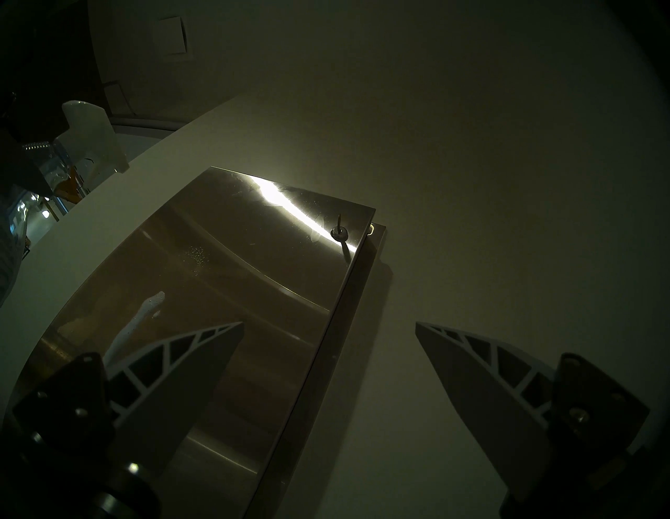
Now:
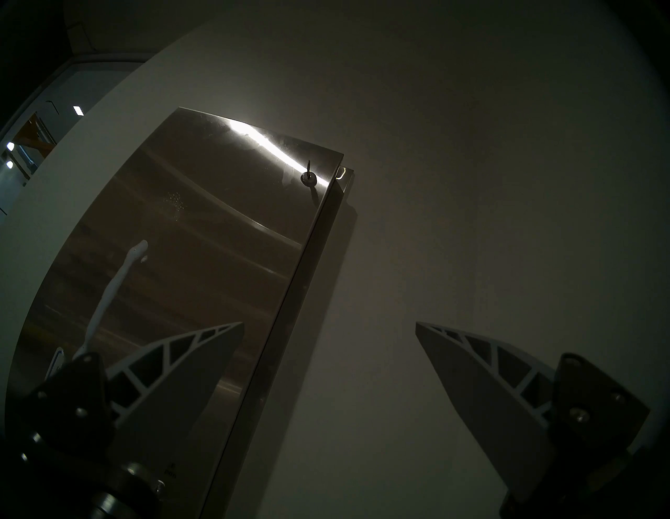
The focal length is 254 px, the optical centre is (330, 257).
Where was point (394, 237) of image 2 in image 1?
[435, 296]
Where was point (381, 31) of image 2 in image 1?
[402, 99]
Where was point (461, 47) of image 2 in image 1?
[480, 106]
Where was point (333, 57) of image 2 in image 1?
[358, 124]
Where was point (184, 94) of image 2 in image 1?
[217, 157]
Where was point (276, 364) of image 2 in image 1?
[299, 451]
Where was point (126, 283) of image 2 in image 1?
[133, 341]
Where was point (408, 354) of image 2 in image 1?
[463, 438]
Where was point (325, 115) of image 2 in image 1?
[353, 176]
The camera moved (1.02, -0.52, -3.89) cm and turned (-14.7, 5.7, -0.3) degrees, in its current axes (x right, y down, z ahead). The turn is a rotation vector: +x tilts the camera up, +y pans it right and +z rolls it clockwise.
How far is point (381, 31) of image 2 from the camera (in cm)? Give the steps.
In image 1: (402, 99)
Lens distortion: too large to triangulate
Depth ~ 74.3 cm
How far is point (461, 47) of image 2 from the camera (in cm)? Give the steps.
In image 1: (480, 106)
Lens distortion: too large to triangulate
Depth ~ 75.8 cm
